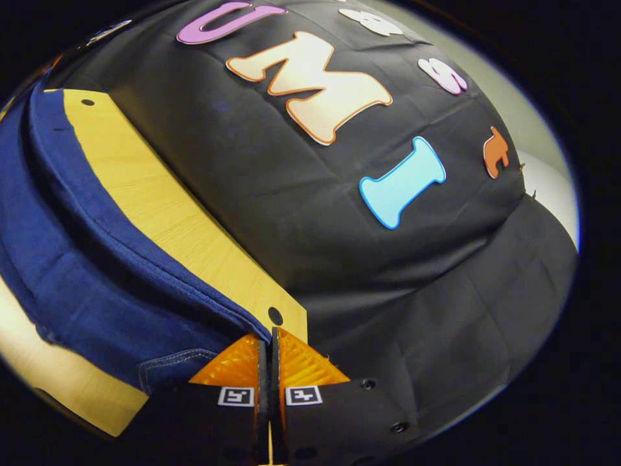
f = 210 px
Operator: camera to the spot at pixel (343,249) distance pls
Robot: Roughly 58.0 cm.
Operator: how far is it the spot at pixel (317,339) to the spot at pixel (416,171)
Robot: About 80.7 cm, straight-line.
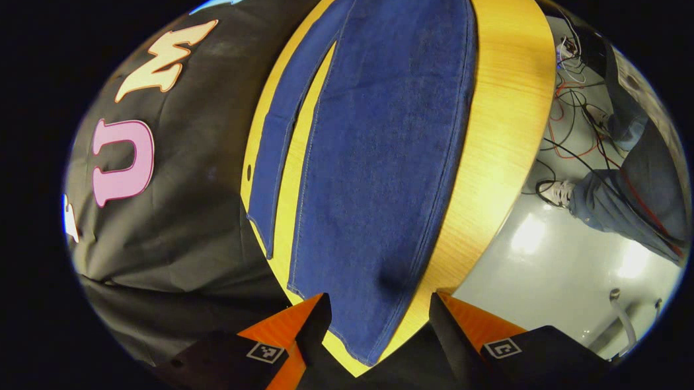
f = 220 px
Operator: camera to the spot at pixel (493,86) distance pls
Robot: Roughly 10.1 cm.
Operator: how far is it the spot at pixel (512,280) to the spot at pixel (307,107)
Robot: About 112.9 cm, straight-line.
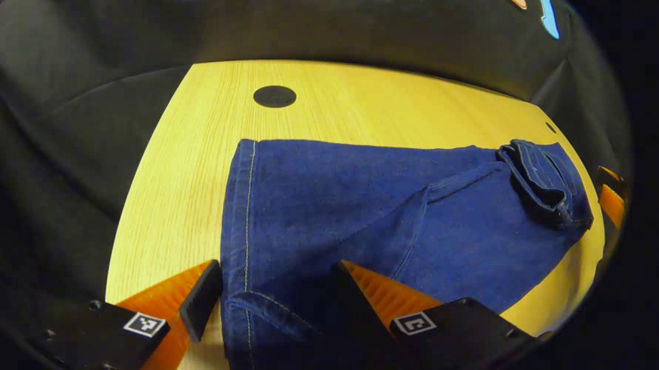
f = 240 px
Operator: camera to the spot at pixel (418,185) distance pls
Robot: Roughly 22.8 cm.
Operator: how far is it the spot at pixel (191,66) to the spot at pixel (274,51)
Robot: About 14.5 cm, straight-line.
